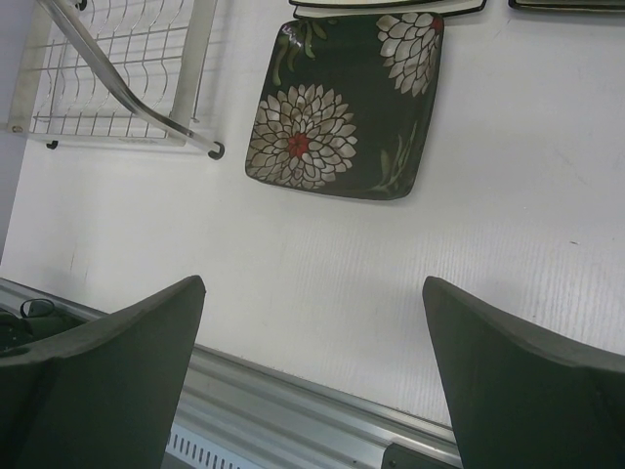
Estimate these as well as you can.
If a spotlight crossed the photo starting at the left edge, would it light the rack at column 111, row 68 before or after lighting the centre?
Before
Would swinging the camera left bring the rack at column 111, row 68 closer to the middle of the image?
Yes
